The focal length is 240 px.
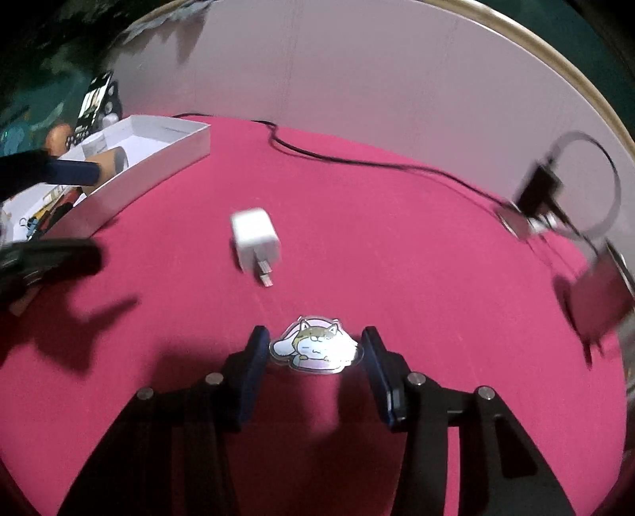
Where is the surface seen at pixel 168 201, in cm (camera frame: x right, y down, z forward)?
(-13.8, -6.3, 19.5)

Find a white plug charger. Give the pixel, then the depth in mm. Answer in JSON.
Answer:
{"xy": [256, 236], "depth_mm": 136}

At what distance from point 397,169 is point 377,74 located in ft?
0.463

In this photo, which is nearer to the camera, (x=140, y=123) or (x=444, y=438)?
(x=444, y=438)

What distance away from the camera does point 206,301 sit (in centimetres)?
13.6

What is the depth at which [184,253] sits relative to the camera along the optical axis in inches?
6.23

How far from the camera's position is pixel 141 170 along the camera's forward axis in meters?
0.179

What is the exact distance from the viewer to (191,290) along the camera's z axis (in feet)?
0.458

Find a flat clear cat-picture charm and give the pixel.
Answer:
[316,348]

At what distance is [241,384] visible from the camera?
2.90 inches

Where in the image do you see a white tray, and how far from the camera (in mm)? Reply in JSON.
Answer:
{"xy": [159, 159], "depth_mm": 191}

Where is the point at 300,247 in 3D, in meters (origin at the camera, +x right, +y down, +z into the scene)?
(-0.010, -0.014, 0.172)

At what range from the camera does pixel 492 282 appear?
171 millimetres

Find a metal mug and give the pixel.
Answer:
(601, 296)

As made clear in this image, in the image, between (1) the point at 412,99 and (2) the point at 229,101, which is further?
(2) the point at 229,101

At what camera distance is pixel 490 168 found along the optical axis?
10.62 inches

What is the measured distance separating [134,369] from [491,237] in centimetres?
32.4

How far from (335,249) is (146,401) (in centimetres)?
14.8

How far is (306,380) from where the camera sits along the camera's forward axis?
0.114 metres

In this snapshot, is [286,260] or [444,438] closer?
[444,438]

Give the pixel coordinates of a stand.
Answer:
(95, 105)

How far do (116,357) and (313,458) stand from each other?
12.3 cm

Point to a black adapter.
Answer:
[540,191]
